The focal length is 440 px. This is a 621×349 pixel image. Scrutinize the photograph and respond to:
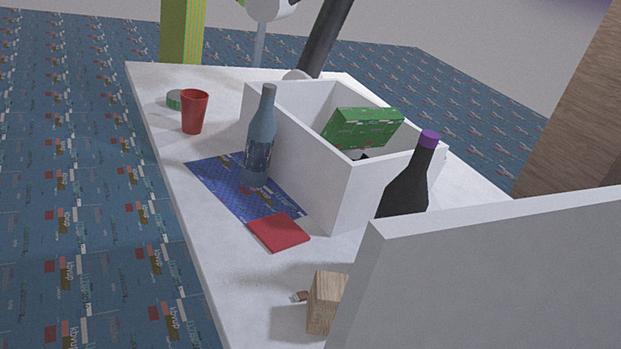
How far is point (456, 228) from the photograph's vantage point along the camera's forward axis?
1.018 ft

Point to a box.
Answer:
(362, 127)

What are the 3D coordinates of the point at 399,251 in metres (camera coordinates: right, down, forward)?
(0.060, 0.052, 0.294)

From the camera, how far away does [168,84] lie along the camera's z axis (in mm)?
1370

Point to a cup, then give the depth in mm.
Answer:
(193,110), 1085 mm

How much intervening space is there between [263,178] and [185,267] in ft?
3.637

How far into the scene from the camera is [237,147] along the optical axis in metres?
1.123

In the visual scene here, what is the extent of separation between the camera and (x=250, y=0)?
1.092m

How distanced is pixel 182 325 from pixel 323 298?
1207 millimetres

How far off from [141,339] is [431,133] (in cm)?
137.2

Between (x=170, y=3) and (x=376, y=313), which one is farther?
(x=170, y=3)

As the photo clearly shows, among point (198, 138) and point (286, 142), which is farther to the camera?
point (198, 138)

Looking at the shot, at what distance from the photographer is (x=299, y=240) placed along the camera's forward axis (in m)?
0.847

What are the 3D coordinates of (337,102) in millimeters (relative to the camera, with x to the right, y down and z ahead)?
(77, -201, 1230)

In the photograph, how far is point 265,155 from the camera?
0.946 metres

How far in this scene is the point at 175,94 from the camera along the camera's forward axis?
4.051 feet

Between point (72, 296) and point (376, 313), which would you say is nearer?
point (376, 313)

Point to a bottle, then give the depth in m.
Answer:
(260,140), 0.922 m

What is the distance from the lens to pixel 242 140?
1106 mm

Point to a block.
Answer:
(324, 301)

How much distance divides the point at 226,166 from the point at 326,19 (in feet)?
1.679
